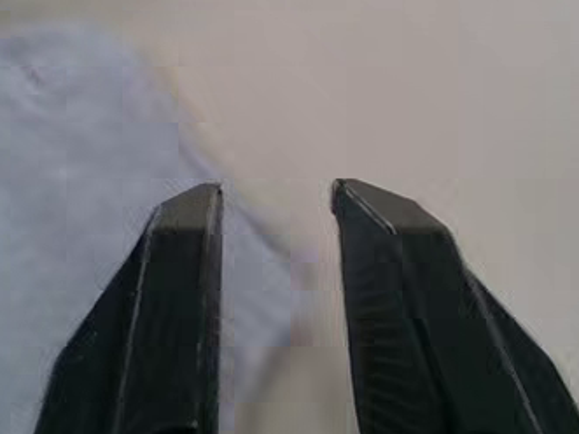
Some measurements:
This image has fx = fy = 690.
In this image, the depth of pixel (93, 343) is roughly 0.068m.
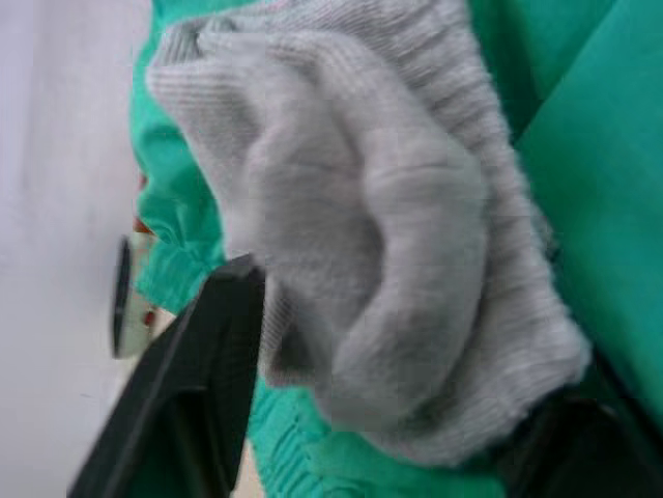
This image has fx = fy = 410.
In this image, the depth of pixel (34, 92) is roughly 0.537m.
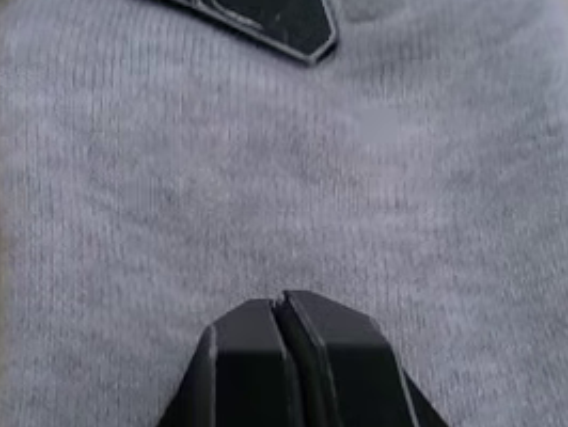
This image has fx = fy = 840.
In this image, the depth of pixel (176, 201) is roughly 0.111m.
